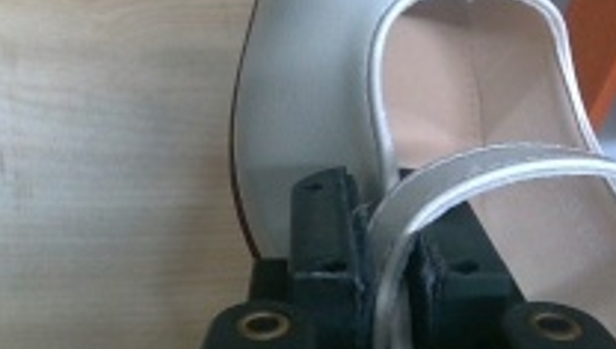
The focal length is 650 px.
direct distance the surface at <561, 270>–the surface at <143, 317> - 5 in
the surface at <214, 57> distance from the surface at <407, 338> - 7 in
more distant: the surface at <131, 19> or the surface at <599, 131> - The surface at <599, 131>
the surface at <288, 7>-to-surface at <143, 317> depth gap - 2 in
